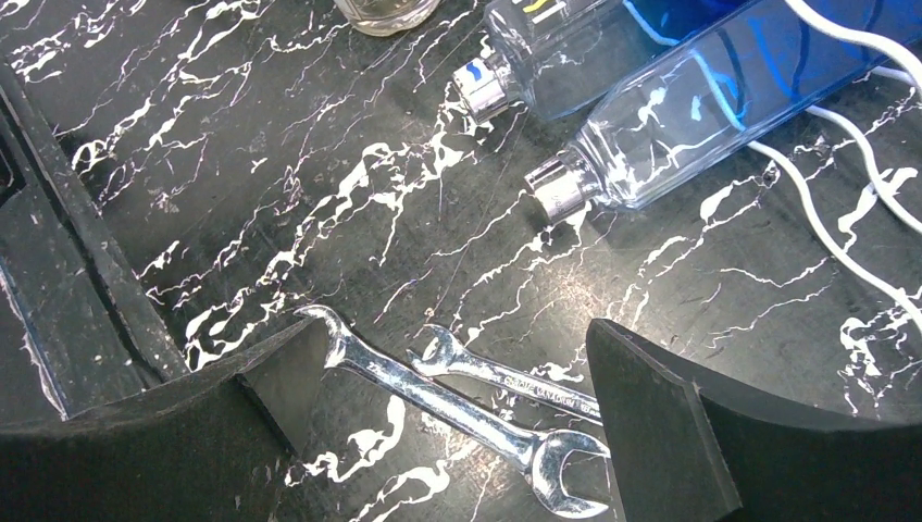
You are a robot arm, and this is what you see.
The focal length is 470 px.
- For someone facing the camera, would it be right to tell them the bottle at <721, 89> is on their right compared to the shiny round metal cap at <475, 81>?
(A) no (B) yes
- A
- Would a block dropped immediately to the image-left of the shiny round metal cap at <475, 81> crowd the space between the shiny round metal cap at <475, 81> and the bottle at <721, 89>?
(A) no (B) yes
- A
